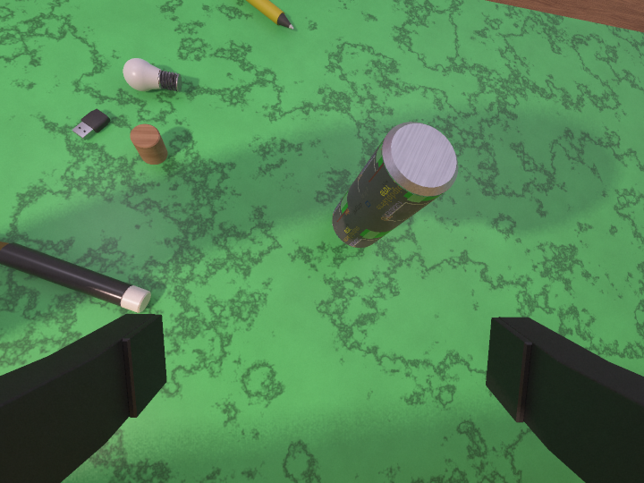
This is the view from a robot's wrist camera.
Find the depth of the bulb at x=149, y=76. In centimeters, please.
Around 29.7 cm
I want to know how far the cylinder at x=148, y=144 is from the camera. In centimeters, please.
Around 27.1 cm
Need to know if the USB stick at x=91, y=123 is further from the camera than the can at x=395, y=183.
Yes
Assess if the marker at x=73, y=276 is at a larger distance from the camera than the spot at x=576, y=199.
No
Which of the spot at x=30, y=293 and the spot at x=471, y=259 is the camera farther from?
The spot at x=471, y=259
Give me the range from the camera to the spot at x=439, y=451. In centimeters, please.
Around 28.4 cm
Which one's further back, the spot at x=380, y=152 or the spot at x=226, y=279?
The spot at x=226, y=279
